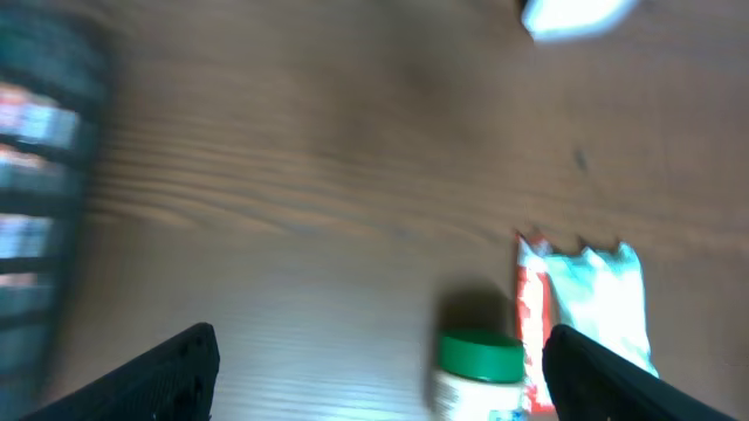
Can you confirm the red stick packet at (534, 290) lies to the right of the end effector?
Yep
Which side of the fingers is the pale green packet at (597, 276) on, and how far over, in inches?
right 7.0
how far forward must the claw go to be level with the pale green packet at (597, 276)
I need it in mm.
180
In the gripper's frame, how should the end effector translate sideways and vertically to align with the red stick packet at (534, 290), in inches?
right 5.1, down 4.9
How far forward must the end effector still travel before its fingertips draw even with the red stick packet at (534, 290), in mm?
183
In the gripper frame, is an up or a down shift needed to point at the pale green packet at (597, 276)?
down
